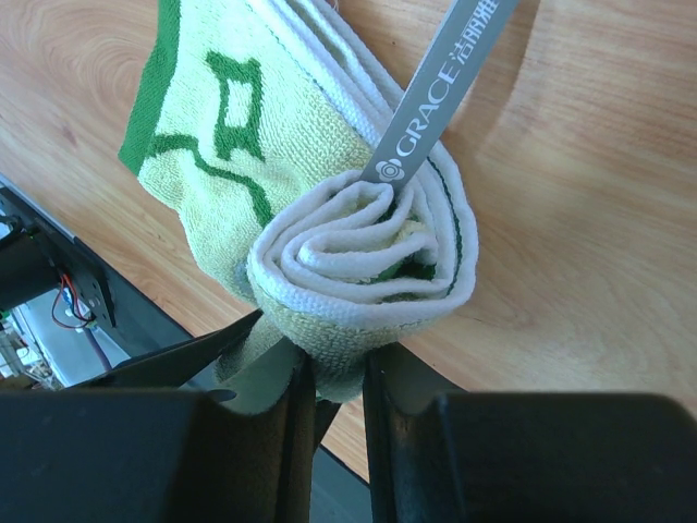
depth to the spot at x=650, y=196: 97 mm.
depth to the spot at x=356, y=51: 118 mm.
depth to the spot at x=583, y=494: 29 mm.
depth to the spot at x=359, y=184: 112 mm.
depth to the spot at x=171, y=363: 142 mm.
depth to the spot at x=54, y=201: 371 mm.
